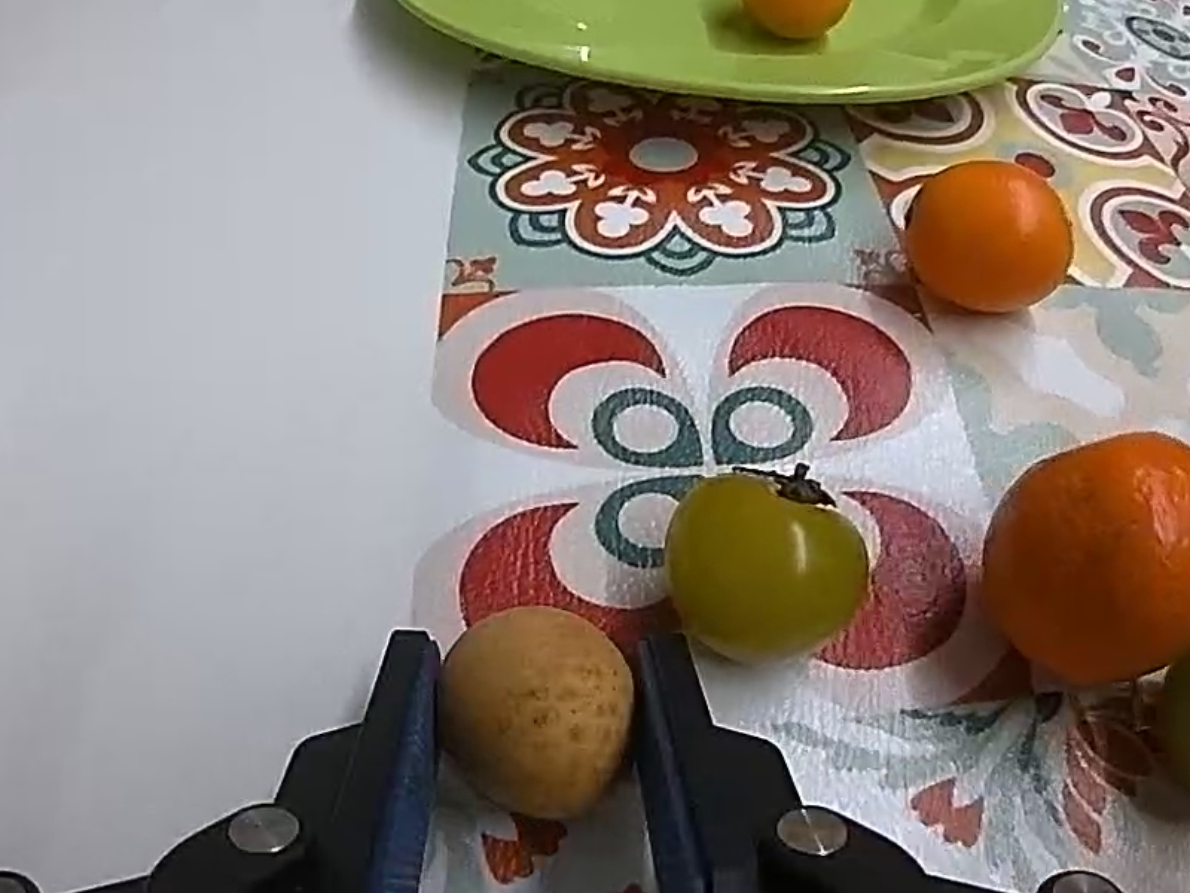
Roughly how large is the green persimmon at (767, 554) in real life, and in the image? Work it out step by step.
Real size: about 2.6 cm
Endpoints: (763, 469), (772, 658)
Size in pixels = sqrt((772 - 763)^2 + (658 - 469)^2) = 189 px
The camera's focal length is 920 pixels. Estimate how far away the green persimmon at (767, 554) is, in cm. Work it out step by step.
Distance = focal length * real size / size in pixels = 920 * 2.6 / 189 = 12.7 cm
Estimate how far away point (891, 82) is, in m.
0.192
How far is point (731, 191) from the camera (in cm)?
19.8
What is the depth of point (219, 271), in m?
0.194
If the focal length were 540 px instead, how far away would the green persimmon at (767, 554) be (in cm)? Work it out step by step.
Distance = focal length * real size / size in pixels = 540 * 2.6 / 189 = 7.4 cm
